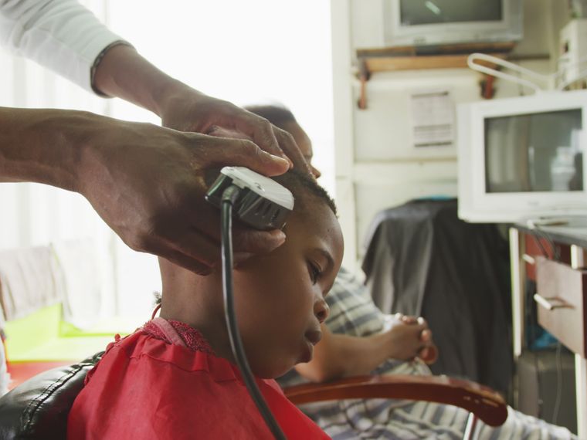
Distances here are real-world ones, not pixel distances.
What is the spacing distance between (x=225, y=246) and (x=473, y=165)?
2271 millimetres

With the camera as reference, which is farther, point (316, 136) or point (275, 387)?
point (316, 136)

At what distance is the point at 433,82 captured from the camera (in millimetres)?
3064

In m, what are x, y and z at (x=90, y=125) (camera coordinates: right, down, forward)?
(-0.16, -0.07, 0.41)

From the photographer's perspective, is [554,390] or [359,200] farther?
[359,200]

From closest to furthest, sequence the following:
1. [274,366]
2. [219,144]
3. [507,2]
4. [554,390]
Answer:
[219,144], [274,366], [554,390], [507,2]

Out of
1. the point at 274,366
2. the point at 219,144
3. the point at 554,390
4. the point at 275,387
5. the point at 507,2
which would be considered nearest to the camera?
the point at 219,144

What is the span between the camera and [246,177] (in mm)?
404

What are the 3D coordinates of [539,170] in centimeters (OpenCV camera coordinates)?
(107, -21, 232)

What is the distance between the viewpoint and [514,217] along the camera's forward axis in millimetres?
2308

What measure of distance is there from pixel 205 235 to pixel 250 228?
1.5 inches

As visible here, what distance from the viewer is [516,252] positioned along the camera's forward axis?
2298 mm

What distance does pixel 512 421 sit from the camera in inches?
49.2

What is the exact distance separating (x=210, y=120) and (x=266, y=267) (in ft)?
0.64

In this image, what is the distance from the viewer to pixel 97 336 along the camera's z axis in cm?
259

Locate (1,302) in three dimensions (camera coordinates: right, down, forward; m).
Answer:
(-1.22, 0.35, 2.17)

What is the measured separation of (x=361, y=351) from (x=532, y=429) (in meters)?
0.43

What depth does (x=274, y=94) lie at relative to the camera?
3.11 meters

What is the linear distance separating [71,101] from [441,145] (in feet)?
6.97

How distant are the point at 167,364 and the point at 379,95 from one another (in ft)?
9.00

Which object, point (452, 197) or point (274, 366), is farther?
point (452, 197)

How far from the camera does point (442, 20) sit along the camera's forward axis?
2654 millimetres

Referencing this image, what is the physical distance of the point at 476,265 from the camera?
2.52 meters
